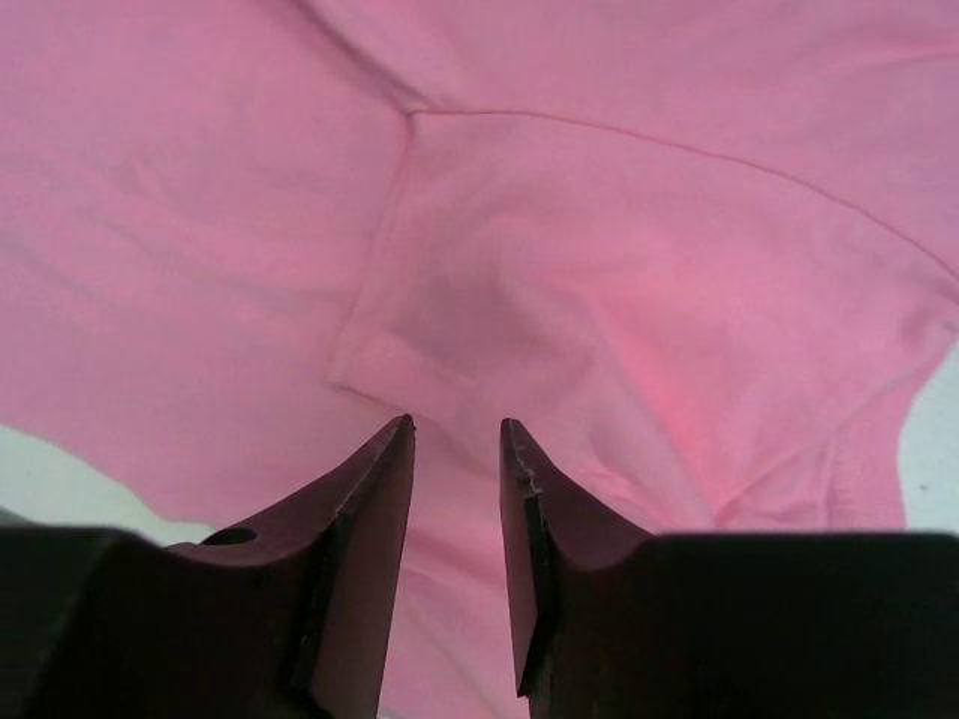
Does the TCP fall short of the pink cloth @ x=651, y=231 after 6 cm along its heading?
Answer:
yes
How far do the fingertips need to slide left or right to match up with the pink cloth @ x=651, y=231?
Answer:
Around 0.067 m to the right.
